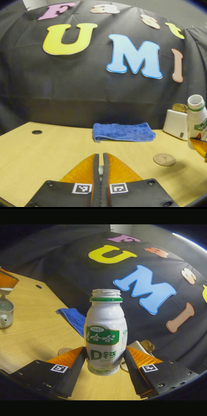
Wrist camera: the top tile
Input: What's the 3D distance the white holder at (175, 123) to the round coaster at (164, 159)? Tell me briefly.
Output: About 325 millimetres apart.
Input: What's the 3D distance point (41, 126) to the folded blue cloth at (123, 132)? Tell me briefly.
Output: About 497 millimetres apart.
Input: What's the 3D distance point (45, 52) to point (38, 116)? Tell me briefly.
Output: About 467 millimetres apart.
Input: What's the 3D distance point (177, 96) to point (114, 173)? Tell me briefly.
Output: About 818 millimetres apart.
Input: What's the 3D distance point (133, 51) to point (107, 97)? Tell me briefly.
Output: About 373 millimetres apart.
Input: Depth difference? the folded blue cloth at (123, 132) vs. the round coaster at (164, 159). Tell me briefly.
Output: About 246 millimetres further away.
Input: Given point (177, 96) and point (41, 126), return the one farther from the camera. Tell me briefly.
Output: Point (177, 96), by depth.
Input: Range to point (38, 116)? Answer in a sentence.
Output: The camera is 583 millimetres from point (38, 116).
